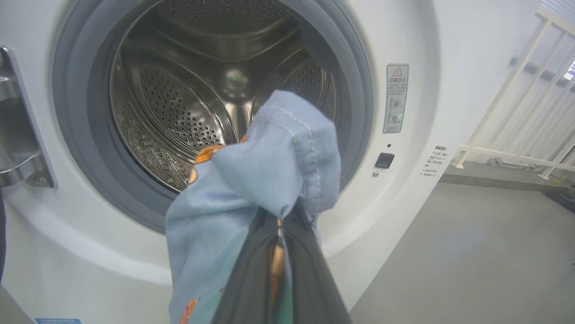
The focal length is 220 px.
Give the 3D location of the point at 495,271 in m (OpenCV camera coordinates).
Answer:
(0.757, 0.418, 0.762)

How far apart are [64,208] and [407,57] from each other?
39.9 cm

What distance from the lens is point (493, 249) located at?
33.71 inches

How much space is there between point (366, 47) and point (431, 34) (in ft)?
0.204

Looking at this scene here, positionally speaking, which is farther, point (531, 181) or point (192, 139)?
point (531, 181)

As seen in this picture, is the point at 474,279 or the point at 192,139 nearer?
the point at 192,139

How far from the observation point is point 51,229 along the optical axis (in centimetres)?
23.4

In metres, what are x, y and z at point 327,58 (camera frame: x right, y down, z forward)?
(0.040, -0.097, 0.220)

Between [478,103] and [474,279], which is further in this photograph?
[474,279]

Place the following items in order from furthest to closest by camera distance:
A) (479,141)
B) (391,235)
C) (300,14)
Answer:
(479,141) > (391,235) > (300,14)

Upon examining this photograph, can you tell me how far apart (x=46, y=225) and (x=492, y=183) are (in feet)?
5.792

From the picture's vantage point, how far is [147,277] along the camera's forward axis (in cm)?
30.1

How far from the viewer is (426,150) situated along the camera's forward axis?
273mm

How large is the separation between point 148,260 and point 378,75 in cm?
37.2

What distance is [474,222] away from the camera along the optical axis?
99.3 cm

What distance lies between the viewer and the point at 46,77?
16.8 centimetres

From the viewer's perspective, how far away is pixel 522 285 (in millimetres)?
720

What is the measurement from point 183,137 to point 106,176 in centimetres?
29.5

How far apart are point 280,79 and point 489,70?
37.9cm

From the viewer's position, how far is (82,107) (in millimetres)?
185

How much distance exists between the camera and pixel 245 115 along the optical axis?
546 mm

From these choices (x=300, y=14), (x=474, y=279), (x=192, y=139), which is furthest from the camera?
(x=474, y=279)

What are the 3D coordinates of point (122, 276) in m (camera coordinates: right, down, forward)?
(-0.218, 0.160, 0.285)
